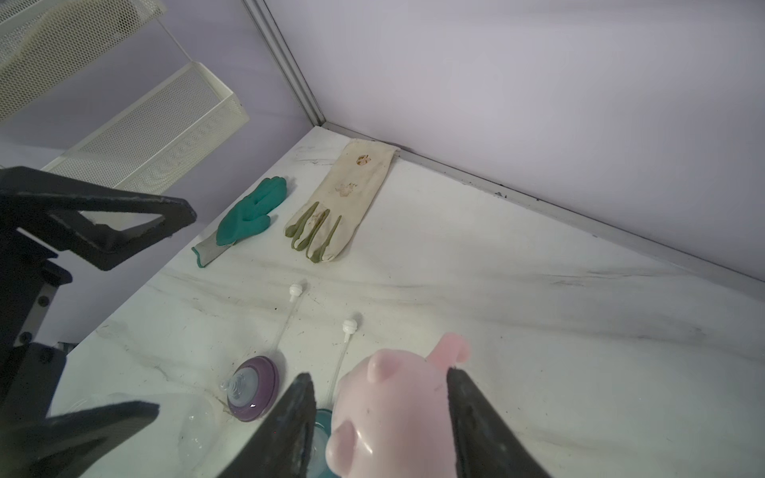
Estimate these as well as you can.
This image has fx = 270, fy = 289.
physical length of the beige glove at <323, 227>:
239 millimeters
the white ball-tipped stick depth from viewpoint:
334 millimeters
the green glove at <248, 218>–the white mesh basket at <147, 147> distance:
210 millimeters
